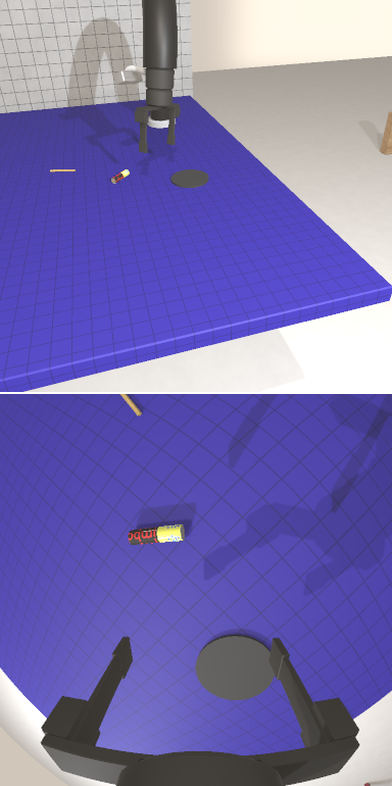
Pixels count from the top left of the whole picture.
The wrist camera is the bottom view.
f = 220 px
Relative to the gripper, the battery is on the left.
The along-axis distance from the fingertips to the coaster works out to 6.3 cm.
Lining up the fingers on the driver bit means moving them 7.4 cm left and 22.1 cm up.
